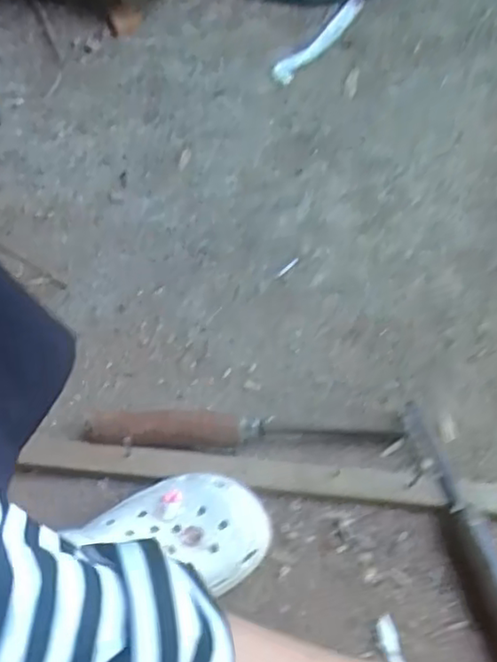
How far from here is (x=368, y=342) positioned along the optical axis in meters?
0.628

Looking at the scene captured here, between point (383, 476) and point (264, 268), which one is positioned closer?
point (383, 476)

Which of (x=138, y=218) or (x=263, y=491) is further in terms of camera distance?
(x=138, y=218)

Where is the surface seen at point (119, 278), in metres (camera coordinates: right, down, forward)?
(-0.127, -0.048, 0.670)

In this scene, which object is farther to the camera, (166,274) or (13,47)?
(13,47)

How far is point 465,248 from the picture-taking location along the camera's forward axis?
2.266 feet

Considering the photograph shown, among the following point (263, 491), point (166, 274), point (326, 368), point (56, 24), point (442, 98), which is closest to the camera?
point (263, 491)

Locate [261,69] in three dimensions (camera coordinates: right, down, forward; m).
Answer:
(0.015, -0.304, 0.847)

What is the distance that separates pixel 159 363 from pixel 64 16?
53.5 centimetres

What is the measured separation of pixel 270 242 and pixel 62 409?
268 mm

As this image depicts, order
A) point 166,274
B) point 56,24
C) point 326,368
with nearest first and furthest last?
point 326,368 < point 166,274 < point 56,24

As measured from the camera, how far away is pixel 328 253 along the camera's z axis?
685 millimetres

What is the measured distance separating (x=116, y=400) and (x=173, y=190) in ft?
0.806

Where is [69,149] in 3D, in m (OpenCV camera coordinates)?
(-0.199, -0.197, 0.775)

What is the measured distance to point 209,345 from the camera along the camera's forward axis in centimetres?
62.6

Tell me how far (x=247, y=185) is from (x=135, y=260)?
14.8 centimetres

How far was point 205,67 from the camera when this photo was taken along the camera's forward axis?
2.804 feet

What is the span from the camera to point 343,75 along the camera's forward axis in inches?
32.54

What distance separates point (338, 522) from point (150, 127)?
1.645 feet

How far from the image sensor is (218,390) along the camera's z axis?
600 mm

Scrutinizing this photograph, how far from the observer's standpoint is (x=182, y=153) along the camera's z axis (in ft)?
2.513

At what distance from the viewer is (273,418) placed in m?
0.581

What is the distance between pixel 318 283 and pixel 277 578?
0.956 ft
